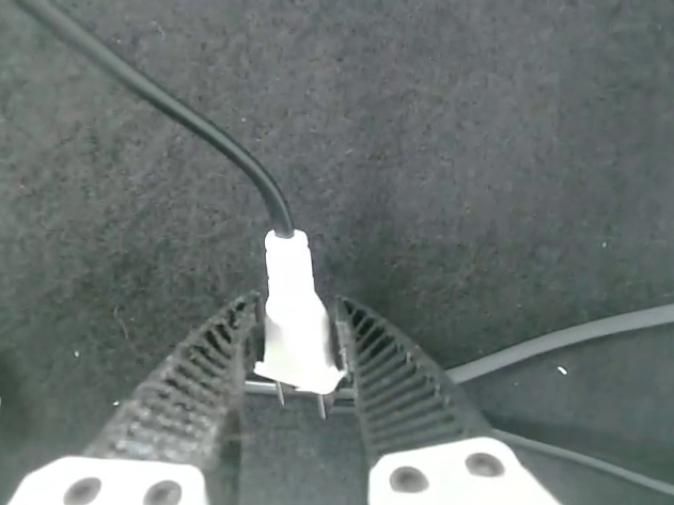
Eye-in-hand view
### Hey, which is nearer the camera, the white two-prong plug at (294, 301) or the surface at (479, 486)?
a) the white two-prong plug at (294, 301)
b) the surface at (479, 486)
b

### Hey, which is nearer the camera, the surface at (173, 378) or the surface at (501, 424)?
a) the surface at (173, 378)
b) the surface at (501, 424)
a

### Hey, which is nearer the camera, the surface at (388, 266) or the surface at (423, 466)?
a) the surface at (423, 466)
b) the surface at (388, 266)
a

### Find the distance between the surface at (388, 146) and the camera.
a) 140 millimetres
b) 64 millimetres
a

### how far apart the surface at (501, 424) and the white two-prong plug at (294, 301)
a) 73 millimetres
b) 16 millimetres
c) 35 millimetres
a

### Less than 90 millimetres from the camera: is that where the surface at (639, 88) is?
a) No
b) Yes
a

